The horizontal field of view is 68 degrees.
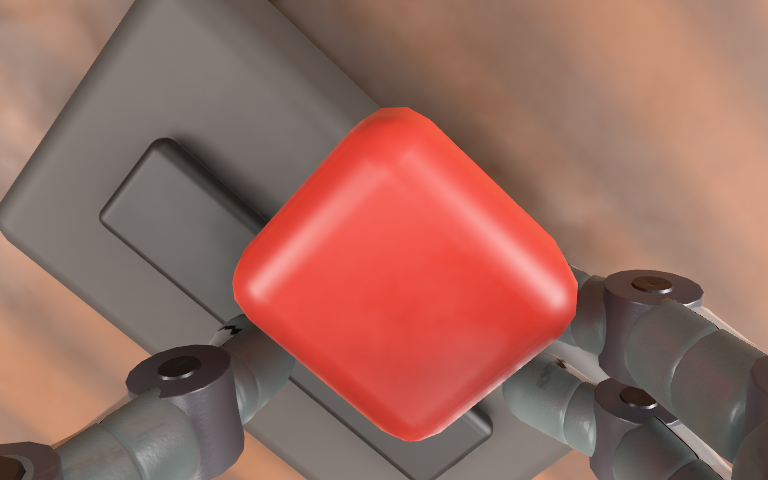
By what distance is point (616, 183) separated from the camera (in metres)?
0.18

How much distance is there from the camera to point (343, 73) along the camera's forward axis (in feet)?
0.55

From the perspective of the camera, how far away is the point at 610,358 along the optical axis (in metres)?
0.10

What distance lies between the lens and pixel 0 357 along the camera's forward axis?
228 mm

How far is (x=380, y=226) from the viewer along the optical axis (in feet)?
0.26

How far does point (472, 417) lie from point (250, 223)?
73mm

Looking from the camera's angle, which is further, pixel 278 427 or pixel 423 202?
pixel 278 427

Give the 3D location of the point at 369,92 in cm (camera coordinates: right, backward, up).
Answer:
(-0.5, -17.7, 4.6)

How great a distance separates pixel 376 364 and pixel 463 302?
0.66 inches

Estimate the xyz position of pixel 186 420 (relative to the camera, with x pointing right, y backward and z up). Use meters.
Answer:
(-0.033, -0.095, -0.030)

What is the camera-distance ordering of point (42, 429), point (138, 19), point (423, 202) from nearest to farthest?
point (423, 202)
point (138, 19)
point (42, 429)

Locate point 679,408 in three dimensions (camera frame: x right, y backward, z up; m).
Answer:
(0.043, -0.083, -0.025)

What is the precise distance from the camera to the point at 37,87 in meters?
0.19

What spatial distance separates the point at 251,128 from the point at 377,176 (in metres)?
0.07

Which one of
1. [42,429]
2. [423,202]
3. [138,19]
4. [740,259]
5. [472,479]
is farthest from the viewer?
[42,429]

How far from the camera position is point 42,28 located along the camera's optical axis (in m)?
0.18

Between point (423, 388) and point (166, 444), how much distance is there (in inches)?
1.64

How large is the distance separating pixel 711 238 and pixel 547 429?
10.3cm

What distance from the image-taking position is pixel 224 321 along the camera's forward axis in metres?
0.14

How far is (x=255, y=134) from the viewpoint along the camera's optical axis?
0.435 feet

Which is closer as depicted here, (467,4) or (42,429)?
(467,4)

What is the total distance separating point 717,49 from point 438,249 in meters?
0.13
